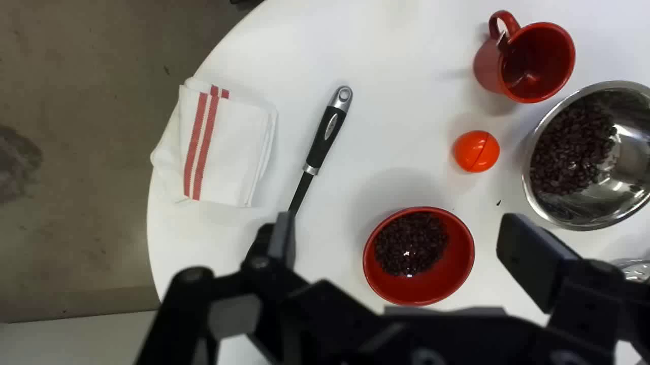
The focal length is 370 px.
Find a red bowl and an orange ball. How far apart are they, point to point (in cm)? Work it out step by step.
Red bowl: at (452, 274), depth ≈ 58.1 cm
Orange ball: at (476, 151), depth ≈ 49.9 cm
Difference across the image ≈ 18.6 cm
Depth difference = 58.1 − 49.9 = 8.2 cm
Distance = √(difference across the image² + depth difference²) = √(18.6² + 8.2²) = 20.3 cm
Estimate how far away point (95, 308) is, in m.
1.587
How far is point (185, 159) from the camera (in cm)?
48.2
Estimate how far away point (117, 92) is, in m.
1.321
